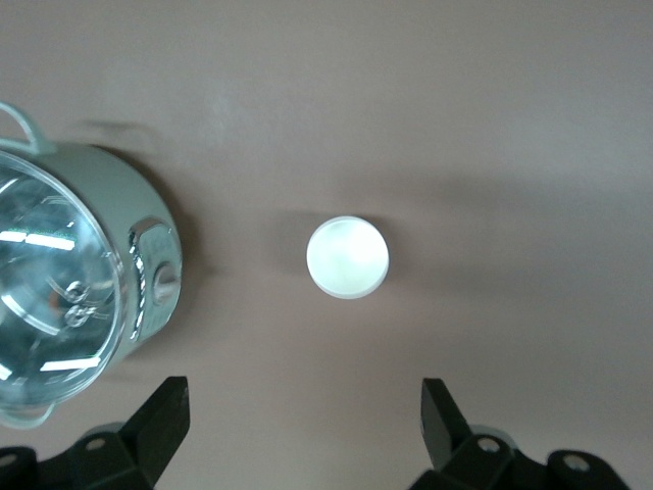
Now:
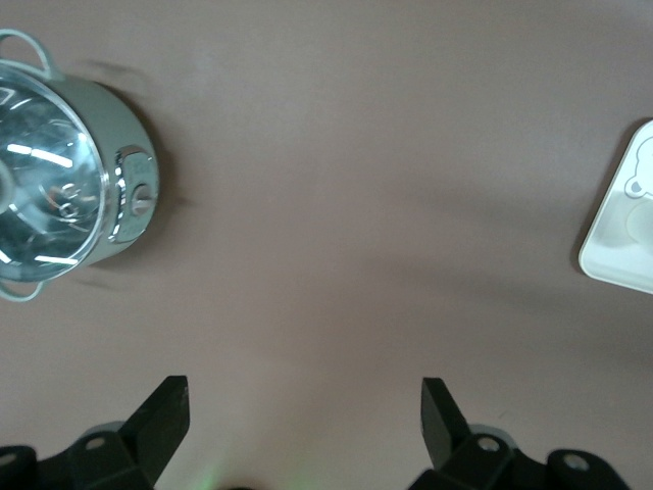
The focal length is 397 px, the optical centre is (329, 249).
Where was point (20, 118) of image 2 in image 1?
[9, 202]
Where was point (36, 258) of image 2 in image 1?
[44, 368]
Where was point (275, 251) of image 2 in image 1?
[329, 317]
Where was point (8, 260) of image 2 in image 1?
[8, 375]
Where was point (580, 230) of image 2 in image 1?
out of view
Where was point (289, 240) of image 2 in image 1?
[344, 302]
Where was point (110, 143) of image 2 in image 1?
[117, 218]
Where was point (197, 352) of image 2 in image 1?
[246, 444]
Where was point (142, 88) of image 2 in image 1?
[149, 144]
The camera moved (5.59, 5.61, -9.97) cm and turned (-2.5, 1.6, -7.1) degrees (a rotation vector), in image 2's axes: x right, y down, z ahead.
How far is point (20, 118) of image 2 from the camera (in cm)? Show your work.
Same point in image 1: (9, 202)
Lens distortion: small
Corrected for the turn = (9, 202) rotated by (2.5, -1.6, 7.1) degrees = (-3, 142)
Disparity in y = 142 - 118 = 24 px
Pixels from centre = 142 - 249 = -107 px
Depth = (focal length * move down - pixels from centre * move ahead) / disparity = (397 * 5.61 - (-107) * (-9.97)) / 24 = (2227.17 - 1066.79) / 24 = 1160.38 / 24 = 48.3 cm
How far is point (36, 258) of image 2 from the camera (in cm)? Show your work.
Same point in image 1: (44, 368)
Lens distortion: small
Corrected for the turn = (44, 368) rotated by (2.5, -1.6, 7.1) degrees = (18, 315)
Disparity in y = 315 - 258 = 57 px
Pixels from centre = 315 - 249 = 66 px
Depth = (focal length * move down - pixels from centre * move ahead) / disparity = (397 * 5.61 - 66 * (-9.97)) / 57 = (2227.17 - (-658.02)) / 57 = 2885.19 / 57 = 50.6 cm
